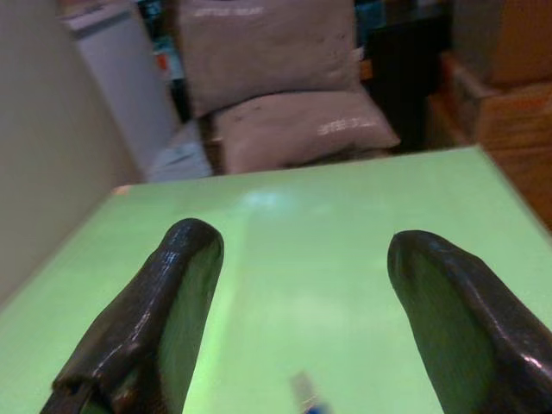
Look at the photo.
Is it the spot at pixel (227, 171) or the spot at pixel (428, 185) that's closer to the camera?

The spot at pixel (428, 185)

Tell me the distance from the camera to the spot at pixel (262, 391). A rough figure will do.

29 cm

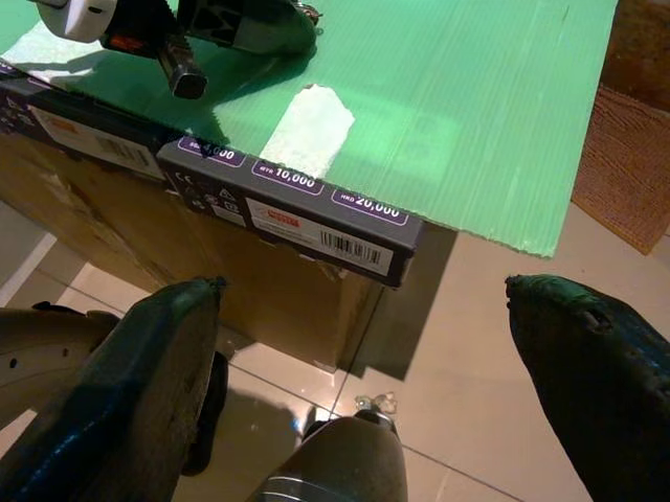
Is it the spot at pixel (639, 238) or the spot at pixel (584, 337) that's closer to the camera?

The spot at pixel (584, 337)

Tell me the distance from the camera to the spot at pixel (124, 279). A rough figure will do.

79 cm

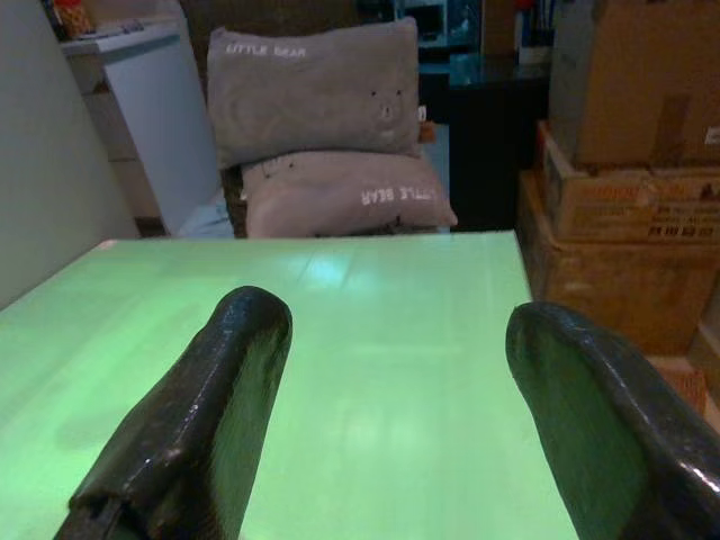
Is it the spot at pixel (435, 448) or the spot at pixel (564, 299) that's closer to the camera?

The spot at pixel (435, 448)

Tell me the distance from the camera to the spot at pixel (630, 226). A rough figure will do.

92 cm

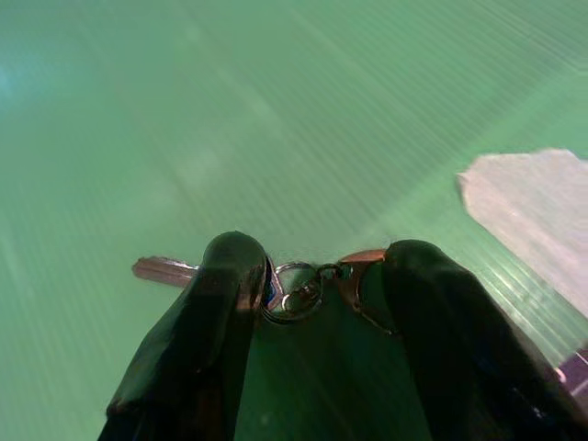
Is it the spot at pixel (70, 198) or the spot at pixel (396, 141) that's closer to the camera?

The spot at pixel (396, 141)

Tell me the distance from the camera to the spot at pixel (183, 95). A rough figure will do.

16 cm

